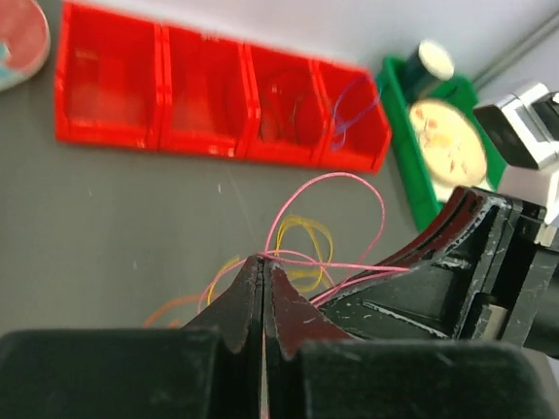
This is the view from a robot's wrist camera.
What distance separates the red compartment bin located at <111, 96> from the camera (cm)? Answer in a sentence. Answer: From the lens, the red compartment bin located at <111, 96> is about 53 cm away.
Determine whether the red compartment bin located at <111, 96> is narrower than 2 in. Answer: nope
